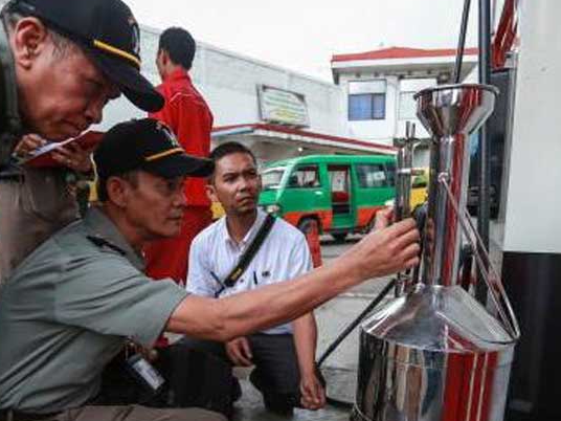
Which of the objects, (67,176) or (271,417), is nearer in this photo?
(67,176)

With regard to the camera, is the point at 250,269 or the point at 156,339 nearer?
the point at 156,339

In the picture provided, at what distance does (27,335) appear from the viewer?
46.7 inches

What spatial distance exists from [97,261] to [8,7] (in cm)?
54

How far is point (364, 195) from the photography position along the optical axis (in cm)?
1069

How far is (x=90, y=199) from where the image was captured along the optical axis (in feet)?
5.41

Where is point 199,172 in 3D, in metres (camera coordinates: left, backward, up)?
(0.23, -1.53, 0.11)

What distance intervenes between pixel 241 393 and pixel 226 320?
1493 mm

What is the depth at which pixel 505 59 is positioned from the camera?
74.1 inches

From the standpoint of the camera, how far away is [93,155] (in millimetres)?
1480

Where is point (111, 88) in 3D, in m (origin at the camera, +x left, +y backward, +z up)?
(0.34, -1.10, 0.25)

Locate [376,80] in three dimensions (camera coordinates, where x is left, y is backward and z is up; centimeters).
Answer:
(-378, -2162, 515)

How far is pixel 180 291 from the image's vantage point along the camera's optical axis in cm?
114

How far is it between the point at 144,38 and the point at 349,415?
10122mm

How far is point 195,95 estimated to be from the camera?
8.65 ft

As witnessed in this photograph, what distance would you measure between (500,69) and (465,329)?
0.99 meters

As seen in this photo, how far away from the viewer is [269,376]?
6.99 ft

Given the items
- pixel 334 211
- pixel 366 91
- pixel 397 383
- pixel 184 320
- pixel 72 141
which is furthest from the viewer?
pixel 366 91

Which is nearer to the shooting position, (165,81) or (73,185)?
(73,185)

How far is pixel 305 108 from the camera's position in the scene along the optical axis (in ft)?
54.0

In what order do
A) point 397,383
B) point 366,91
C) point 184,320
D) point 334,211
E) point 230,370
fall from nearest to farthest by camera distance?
point 397,383, point 184,320, point 230,370, point 334,211, point 366,91

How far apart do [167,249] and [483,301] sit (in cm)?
156

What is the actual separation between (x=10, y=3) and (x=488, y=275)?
1022 mm
